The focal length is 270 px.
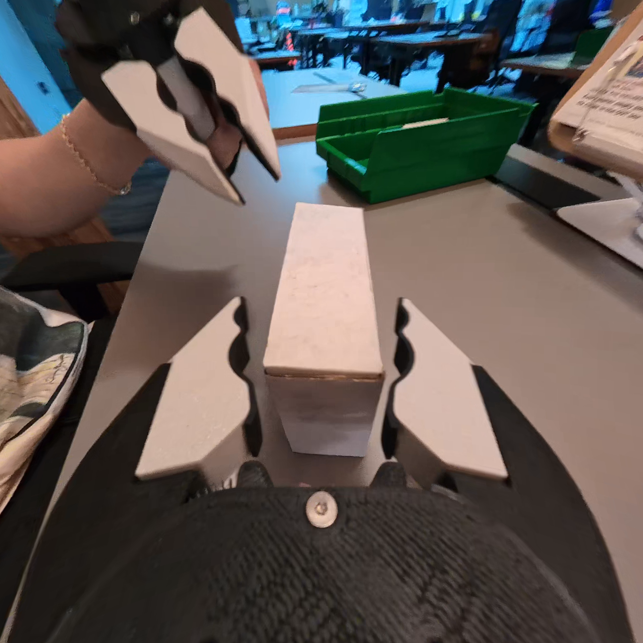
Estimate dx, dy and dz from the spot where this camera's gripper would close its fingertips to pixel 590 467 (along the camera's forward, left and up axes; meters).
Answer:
(0.026, -0.178, -0.111)

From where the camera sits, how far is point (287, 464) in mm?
187

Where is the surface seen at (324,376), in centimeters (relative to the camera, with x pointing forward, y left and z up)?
(11.3, -0.1, -2.3)

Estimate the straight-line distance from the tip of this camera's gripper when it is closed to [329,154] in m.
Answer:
0.43

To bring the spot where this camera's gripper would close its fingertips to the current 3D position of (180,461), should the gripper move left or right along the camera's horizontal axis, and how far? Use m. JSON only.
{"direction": "left", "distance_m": 0.032}

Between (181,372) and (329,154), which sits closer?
(181,372)

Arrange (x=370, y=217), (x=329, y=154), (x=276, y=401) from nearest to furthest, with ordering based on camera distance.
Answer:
(x=276, y=401) → (x=370, y=217) → (x=329, y=154)

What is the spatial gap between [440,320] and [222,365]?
23.7 centimetres

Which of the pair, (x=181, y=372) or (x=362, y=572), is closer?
(x=362, y=572)

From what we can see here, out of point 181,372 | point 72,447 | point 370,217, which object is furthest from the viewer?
point 370,217

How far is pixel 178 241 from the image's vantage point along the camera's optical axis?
391 mm

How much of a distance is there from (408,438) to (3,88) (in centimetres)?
105.3

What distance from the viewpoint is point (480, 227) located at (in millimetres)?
381

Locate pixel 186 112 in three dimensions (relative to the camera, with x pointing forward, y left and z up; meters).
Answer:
(0.187, 0.094, 0.145)

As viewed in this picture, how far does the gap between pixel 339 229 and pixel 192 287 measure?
217mm

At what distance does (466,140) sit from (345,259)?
0.41 m

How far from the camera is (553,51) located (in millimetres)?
3138

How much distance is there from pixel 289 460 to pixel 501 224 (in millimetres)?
415

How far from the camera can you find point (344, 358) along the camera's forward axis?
115 mm

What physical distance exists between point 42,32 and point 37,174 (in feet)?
20.28

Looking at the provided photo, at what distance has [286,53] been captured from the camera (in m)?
2.42

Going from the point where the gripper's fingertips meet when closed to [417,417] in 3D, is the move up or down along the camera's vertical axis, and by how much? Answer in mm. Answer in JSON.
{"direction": "down", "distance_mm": 40}

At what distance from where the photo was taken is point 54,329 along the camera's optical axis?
0.32 metres

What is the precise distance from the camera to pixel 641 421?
7.72 inches

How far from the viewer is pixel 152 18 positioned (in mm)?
147

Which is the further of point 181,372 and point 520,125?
point 520,125

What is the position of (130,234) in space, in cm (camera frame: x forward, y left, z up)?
(191.2, 135.4, 61.6)
